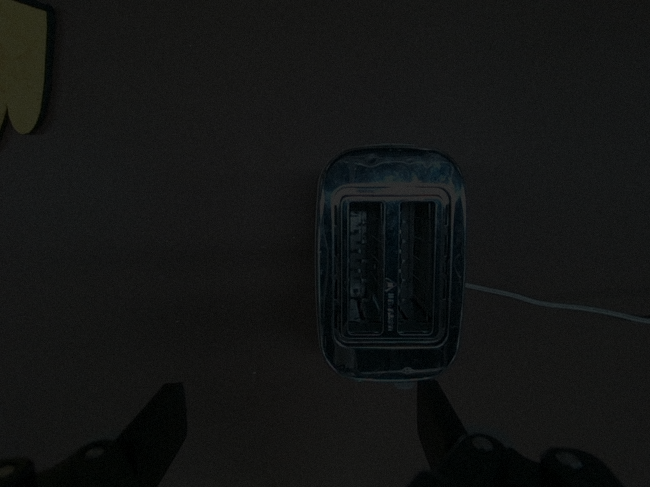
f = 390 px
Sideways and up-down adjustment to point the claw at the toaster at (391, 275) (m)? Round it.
0.08 right and 0.00 up
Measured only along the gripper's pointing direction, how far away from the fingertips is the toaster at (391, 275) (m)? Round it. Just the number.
0.24
